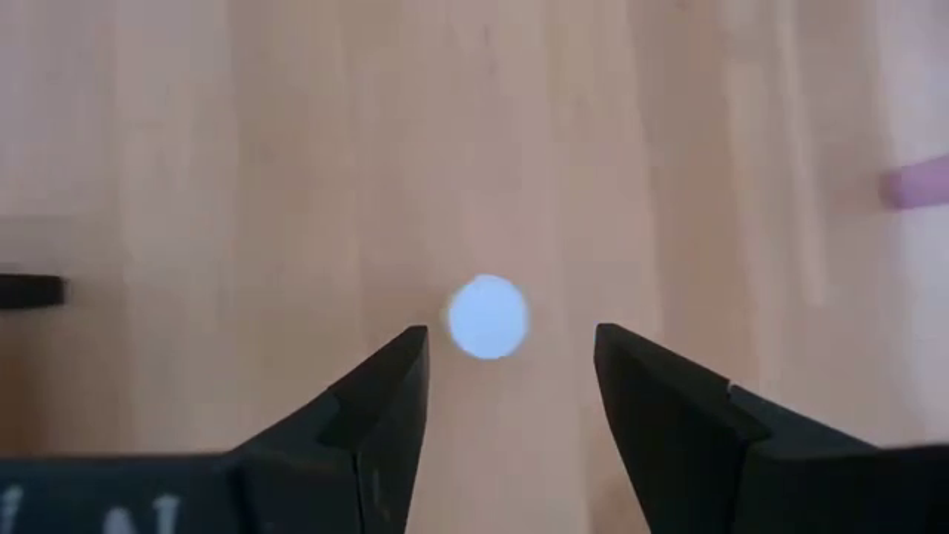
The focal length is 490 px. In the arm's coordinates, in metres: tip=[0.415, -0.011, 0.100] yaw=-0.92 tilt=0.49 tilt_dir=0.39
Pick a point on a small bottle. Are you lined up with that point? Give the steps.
Small bottle: pixel (487, 318)
Going straight down, the gripper lands at: (487, 337)
Error right in the picture ≈ 0.000 m
Error up in the picture ≈ 0.006 m
Picture right, in the arm's axes = (cos(yaw), sin(yaw)) = (cos(-0.92), sin(-0.92)) = (0.606, -0.796)
Picture up, in the arm's axes = (-sin(yaw), cos(yaw)) = (0.796, 0.606)
Move = error right × picture right + error up × picture up = 0.000 × (0.606, -0.796) + 0.006 × (0.796, 0.606) = (0.005, 0.004) m
New position = tip + move = (0.415, -0.011) + (0.005, 0.004) = (0.420, -0.007) m
Distance to move = √(0.005² + 0.004²) = 0.006 m
Lined up (within 0.02 m)? 0.006 < 0.02, so yes
